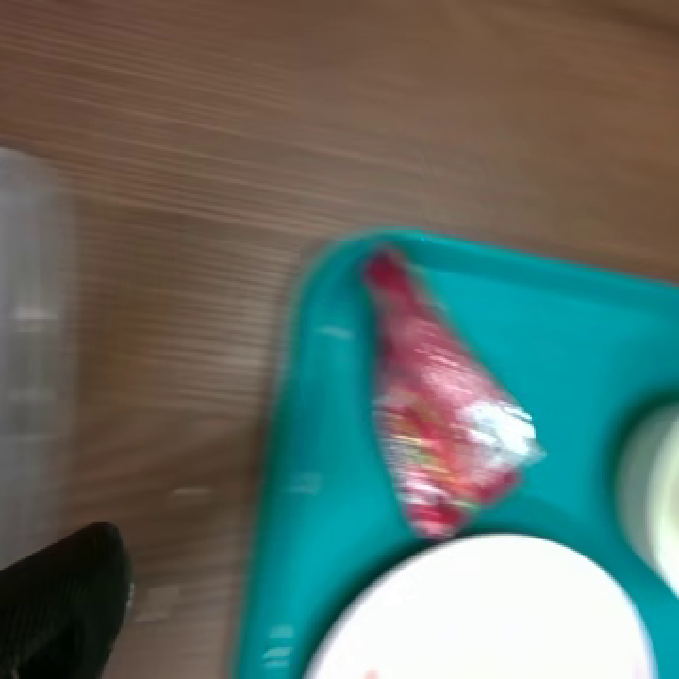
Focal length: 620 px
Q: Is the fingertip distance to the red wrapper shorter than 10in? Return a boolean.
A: True
